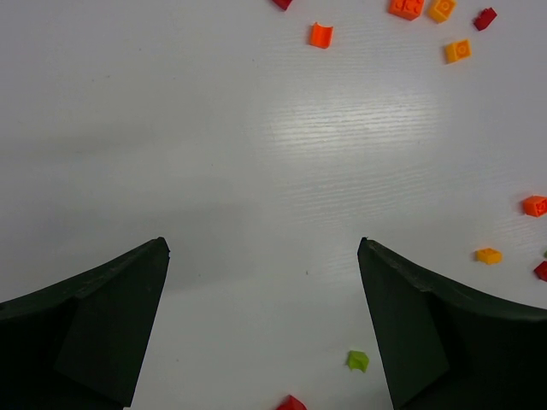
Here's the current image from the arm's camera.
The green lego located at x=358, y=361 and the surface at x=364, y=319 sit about 44 millimetres from each other.
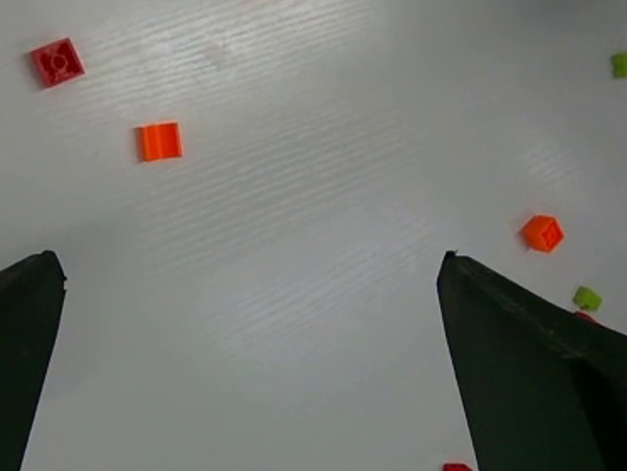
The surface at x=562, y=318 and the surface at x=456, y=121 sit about 278 millimetres from each other.
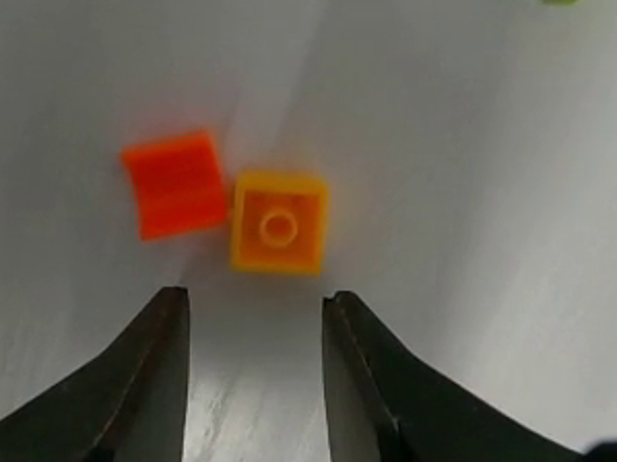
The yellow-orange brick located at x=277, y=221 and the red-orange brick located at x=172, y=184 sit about 20 millimetres from each other.
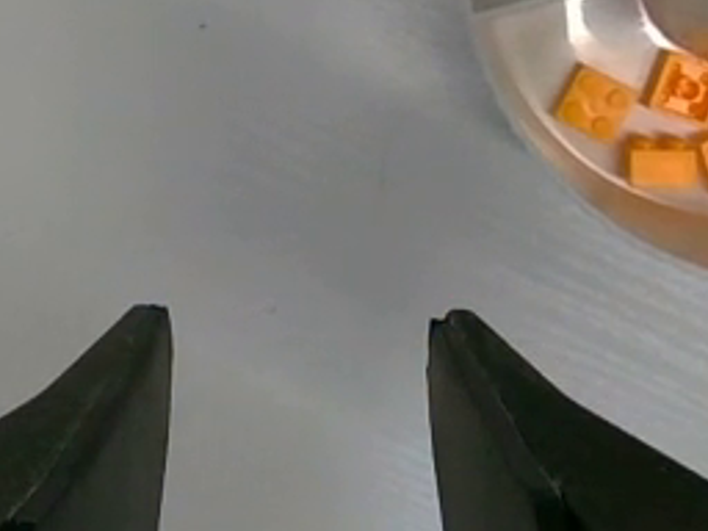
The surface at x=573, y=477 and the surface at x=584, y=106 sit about 204 millimetres from each other.
